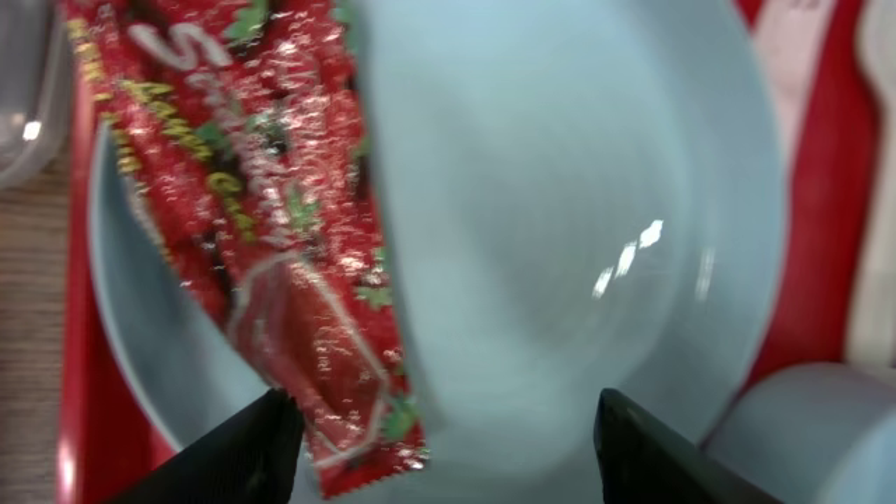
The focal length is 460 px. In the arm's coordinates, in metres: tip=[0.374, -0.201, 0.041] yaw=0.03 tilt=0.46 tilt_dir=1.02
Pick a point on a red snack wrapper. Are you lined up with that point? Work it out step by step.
Red snack wrapper: pixel (219, 77)
Spot straight below the gripper: (413, 363)
Error right in the image ≈ -0.045 m
Error up in the image ≈ 0.070 m
Image right, in the arm's axes = (cos(yaw), sin(yaw)) = (cos(0.03), sin(0.03)) = (1.000, 0.030)
Image up, in the arm's axes = (-sin(yaw), cos(yaw)) = (-0.030, 1.000)
Move = error right × image right + error up × image up = -0.045 × (1.000, 0.030) + 0.070 × (-0.030, 1.000) = (-0.047, 0.069) m
Goal = tip + move = (0.374, -0.201) + (-0.047, 0.069) = (0.327, -0.132) m
Distance to move = √((-0.047)² + 0.069²) = 0.083 m
Lined up (within 0.02 m)? 0.083 ≥ 0.02, so no
